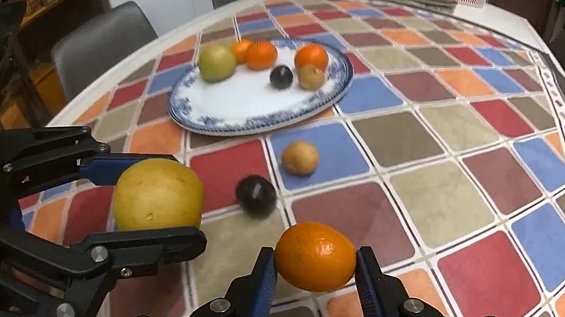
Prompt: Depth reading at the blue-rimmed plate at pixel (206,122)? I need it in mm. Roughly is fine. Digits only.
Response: 241

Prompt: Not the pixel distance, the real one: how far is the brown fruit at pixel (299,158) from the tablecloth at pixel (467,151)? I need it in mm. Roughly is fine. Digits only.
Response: 153

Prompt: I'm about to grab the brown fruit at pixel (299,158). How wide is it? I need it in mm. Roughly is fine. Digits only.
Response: 28

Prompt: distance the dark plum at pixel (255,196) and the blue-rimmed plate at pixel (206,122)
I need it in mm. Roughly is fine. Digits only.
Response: 116

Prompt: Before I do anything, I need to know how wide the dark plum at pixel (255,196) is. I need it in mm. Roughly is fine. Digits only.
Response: 30

